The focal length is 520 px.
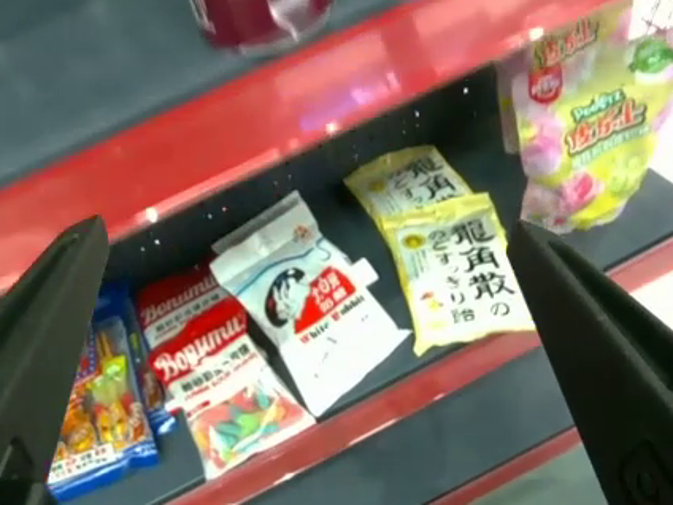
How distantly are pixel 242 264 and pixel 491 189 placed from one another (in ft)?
1.095

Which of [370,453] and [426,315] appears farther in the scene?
[370,453]

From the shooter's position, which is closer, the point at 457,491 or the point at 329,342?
the point at 329,342

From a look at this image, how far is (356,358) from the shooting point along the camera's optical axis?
572mm

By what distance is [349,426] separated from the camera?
0.560 metres

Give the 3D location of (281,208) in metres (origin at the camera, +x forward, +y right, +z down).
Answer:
(0.692, -0.075, -0.056)

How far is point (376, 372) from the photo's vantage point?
1.874ft

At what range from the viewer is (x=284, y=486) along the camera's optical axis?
34.85 inches

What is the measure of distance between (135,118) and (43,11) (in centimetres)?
15.9

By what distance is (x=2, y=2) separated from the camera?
33.0 centimetres

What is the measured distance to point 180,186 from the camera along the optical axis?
0.742 ft

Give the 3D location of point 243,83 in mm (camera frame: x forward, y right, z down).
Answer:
(221, -40, -72)

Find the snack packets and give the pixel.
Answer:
[305, 307]

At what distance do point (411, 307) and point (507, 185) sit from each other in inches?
8.92

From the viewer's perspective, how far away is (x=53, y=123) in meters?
0.223

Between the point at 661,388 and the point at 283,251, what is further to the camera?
the point at 283,251

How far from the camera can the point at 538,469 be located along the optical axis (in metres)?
0.948

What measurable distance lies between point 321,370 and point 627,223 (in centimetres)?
39.9
